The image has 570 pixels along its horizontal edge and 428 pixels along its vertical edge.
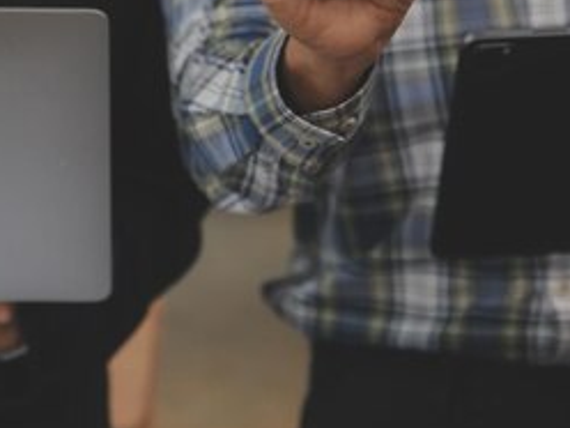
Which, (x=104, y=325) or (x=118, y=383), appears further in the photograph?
(x=118, y=383)

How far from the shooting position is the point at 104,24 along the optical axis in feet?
3.52

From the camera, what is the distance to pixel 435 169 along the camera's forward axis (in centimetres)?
136

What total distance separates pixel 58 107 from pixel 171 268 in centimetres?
38

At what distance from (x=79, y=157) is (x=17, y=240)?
76mm

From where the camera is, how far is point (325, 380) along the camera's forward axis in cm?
142

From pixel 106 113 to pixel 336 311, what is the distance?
0.35 metres

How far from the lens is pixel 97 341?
1.39 metres

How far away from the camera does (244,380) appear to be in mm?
4505

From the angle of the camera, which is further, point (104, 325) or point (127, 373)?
point (127, 373)

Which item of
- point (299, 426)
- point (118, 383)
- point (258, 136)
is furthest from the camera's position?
point (118, 383)

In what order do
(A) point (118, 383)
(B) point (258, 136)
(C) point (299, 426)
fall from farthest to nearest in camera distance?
1. (A) point (118, 383)
2. (C) point (299, 426)
3. (B) point (258, 136)

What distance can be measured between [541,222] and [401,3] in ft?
0.79

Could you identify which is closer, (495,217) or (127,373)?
(495,217)

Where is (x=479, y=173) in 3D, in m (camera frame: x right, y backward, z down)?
(0.14, -1.24, -0.03)

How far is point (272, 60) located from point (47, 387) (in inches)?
13.8

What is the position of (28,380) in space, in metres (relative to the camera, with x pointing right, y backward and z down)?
(-0.21, -1.37, 0.14)

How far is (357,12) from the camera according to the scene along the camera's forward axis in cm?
113

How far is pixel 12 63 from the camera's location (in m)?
1.09

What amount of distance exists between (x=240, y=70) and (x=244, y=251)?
199 inches

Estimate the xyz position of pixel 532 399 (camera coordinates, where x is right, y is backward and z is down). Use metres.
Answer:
(0.20, -1.37, 0.15)

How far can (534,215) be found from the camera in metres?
1.28

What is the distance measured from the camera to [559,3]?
1381mm
